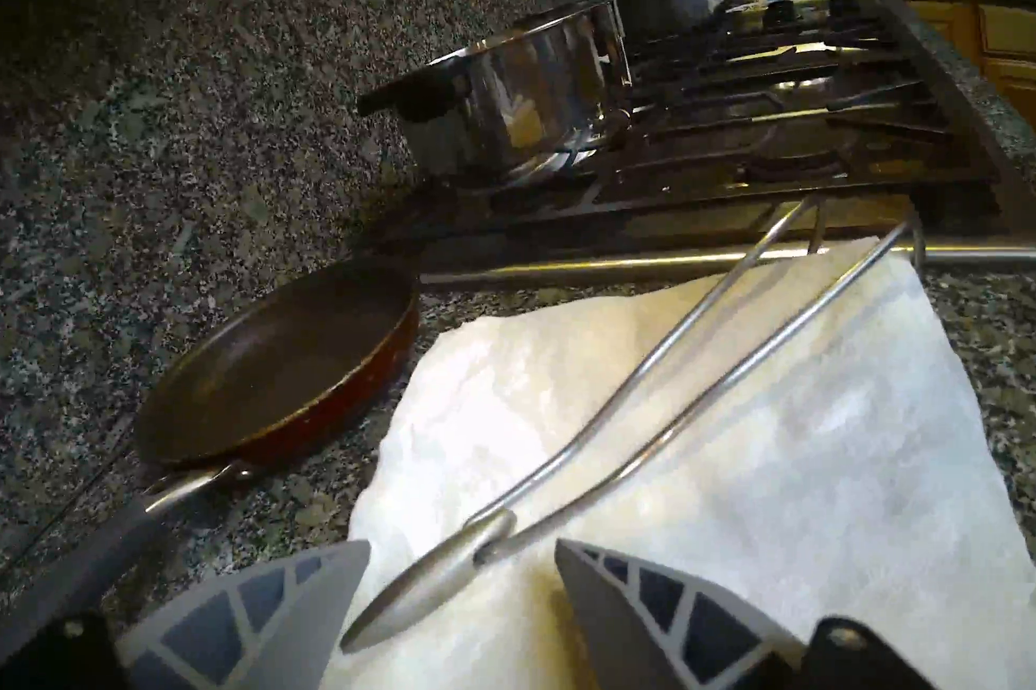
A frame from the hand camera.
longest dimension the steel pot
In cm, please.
17.9 cm
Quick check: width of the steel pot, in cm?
10.2 cm
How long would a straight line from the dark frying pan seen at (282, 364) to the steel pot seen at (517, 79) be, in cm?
25.7 cm
